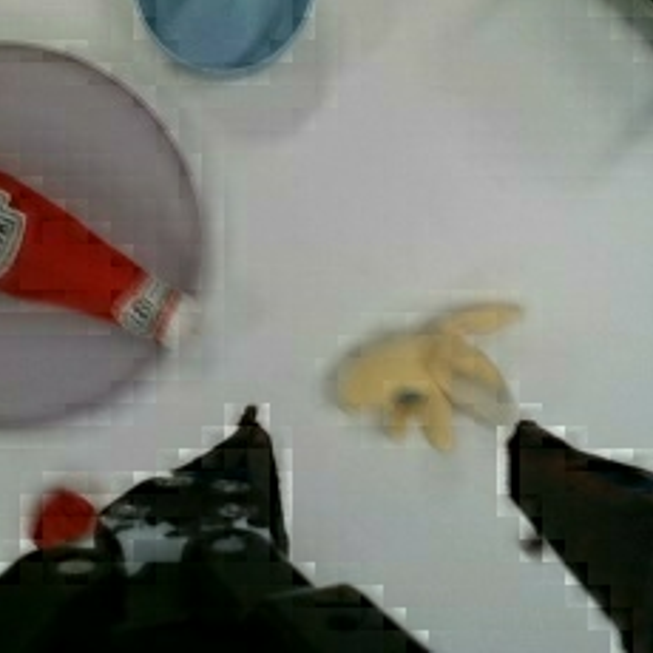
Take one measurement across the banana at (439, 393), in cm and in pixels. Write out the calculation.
Real size ~ 7.7 cm
Edges: (415, 325), (453, 432)
Size in pixels = sqrt((453 - 415)**2 + (432 - 325)**2) = 114 px
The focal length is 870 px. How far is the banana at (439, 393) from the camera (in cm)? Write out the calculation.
Depth = focal length * real size / size in pixels = 870 * 7.7 / 114 = 58.8 cm
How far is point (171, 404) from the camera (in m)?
0.594
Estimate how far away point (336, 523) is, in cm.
59.4
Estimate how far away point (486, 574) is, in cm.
59.4
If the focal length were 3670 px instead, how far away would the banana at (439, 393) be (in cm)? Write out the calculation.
Depth = focal length * real size / size in pixels = 3670 * 7.7 / 114 = 247.9 cm
